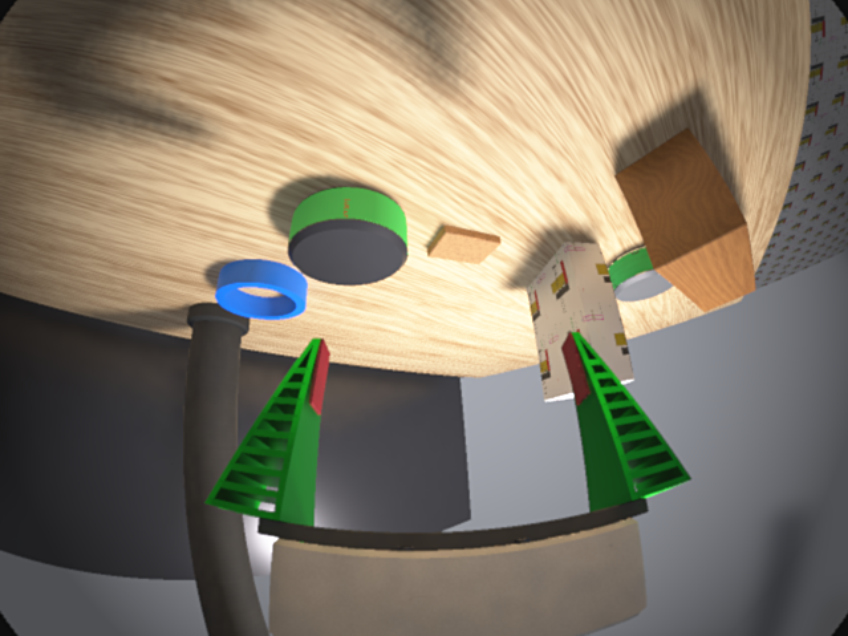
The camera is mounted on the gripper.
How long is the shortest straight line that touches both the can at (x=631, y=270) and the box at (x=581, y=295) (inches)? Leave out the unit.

1.4

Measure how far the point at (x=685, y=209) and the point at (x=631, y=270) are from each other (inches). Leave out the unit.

5.8

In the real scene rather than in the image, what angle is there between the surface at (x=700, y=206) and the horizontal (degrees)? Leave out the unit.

90

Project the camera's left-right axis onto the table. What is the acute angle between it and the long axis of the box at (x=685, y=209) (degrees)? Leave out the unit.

31

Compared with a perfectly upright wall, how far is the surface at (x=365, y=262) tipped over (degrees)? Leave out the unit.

90

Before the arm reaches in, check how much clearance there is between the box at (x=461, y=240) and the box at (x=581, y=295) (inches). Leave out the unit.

2.6

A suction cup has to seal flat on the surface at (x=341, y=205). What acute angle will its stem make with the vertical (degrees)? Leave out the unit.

90

